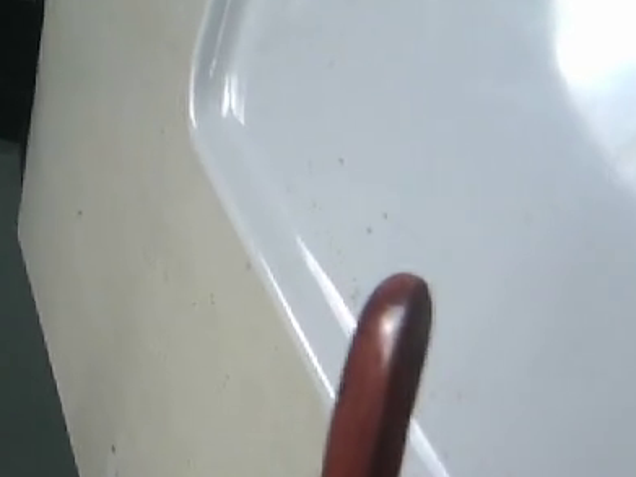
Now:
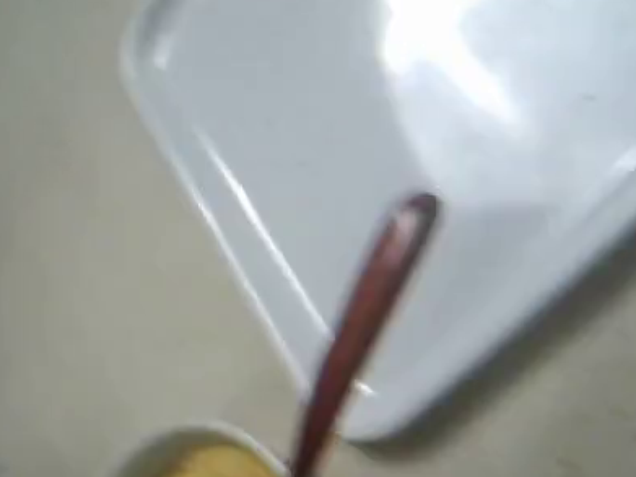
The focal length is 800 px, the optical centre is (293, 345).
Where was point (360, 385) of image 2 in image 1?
out of view
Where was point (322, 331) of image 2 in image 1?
out of view
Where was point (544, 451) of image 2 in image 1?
out of view
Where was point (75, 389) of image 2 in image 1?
out of view
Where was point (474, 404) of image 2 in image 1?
out of view
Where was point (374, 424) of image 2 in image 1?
out of view
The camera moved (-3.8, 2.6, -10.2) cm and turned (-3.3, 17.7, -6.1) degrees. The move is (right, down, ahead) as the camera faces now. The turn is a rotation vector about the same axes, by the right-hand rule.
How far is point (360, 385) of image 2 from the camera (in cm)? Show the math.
Same point in image 1: out of view, so can't triangulate
Depth ≈ 27.4 cm
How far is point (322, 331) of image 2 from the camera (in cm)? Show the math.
Same point in image 1: out of view, so can't triangulate
Depth ≈ 28.9 cm
